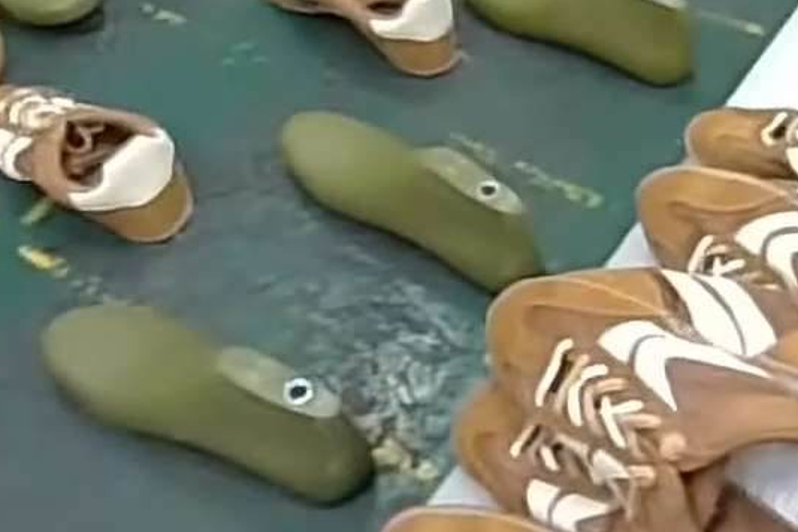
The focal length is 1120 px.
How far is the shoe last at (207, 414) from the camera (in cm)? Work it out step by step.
Endpoints: (41, 334), (372, 459)
True size ~ 22.2 cm
Size in pixels = sqrt((372 - 41)**2 + (459 - 334)**2) = 354 px
Distance from the camera = focal length * true size / size in pixels = 1120 * 22.2 / 354 = 70.2 cm
